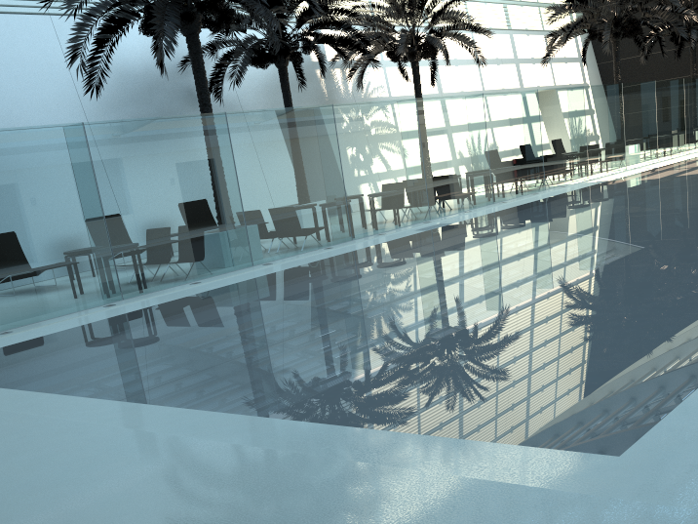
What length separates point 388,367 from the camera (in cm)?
683

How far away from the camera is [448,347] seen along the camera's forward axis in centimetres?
720

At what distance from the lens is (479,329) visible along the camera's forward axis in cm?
776

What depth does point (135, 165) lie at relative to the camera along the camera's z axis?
13.8 m

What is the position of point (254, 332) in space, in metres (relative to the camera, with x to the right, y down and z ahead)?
(-1.02, 0.76, 9.27)

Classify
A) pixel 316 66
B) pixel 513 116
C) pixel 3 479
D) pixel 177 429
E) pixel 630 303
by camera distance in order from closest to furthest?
pixel 3 479
pixel 177 429
pixel 630 303
pixel 513 116
pixel 316 66

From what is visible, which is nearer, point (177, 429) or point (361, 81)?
point (177, 429)

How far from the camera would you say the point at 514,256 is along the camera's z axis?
40.2ft

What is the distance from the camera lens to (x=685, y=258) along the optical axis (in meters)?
9.96

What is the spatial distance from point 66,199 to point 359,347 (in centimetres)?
680

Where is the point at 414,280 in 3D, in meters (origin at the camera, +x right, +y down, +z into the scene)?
(0.87, 0.25, 11.32)

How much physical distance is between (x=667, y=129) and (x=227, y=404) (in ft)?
92.5

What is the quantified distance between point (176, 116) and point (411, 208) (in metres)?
6.50

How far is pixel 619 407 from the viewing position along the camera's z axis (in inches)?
197

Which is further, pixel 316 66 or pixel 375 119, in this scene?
pixel 316 66

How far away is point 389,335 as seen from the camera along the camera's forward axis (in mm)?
8078

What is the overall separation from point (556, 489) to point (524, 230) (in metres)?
11.7

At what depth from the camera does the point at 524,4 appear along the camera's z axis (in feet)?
127

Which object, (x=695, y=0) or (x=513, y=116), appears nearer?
(x=513, y=116)

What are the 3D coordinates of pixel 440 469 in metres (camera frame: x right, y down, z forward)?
(0.48, 1.08, 4.34)

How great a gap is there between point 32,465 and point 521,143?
1936 centimetres

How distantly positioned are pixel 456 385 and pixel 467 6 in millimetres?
31158

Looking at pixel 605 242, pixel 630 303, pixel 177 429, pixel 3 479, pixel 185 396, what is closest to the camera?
pixel 3 479
